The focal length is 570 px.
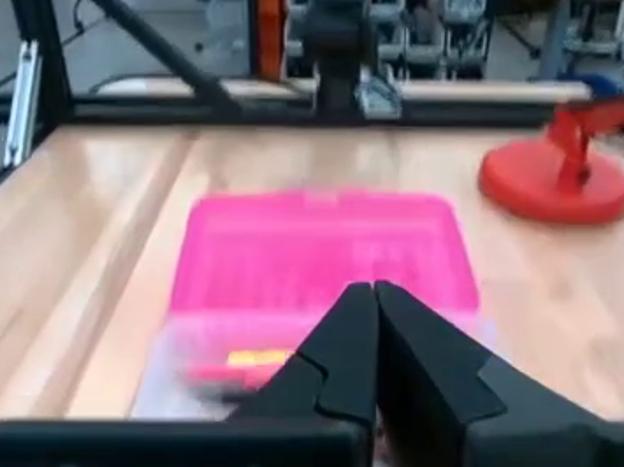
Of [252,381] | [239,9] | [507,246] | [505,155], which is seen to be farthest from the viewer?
[239,9]

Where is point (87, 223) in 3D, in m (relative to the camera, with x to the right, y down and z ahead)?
(-0.225, -0.010, 0.565)

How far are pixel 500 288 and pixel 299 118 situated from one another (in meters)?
0.41

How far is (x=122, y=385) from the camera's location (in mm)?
378

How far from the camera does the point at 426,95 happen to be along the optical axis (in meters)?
0.83

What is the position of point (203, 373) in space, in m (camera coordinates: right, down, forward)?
(-0.071, 0.091, 0.373)

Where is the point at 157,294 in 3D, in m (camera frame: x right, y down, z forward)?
(-0.126, 0.049, 0.463)

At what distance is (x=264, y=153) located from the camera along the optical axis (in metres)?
0.71

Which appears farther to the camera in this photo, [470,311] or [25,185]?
[25,185]

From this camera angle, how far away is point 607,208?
55.2 centimetres

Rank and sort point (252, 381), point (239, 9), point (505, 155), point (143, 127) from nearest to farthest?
point (252, 381) < point (505, 155) < point (143, 127) < point (239, 9)

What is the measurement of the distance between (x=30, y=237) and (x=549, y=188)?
20.33 inches

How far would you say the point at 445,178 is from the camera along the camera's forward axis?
649 millimetres

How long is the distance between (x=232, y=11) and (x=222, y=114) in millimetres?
2560

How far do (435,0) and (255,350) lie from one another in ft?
8.19

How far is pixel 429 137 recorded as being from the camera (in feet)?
2.44

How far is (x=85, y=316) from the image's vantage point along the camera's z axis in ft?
1.43

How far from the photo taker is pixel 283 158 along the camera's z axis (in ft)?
2.27

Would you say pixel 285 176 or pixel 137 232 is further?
pixel 285 176

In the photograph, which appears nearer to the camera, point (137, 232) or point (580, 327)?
point (580, 327)

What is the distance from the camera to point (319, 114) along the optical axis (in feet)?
2.51

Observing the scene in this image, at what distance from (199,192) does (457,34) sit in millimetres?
2292

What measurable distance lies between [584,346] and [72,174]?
1.832ft
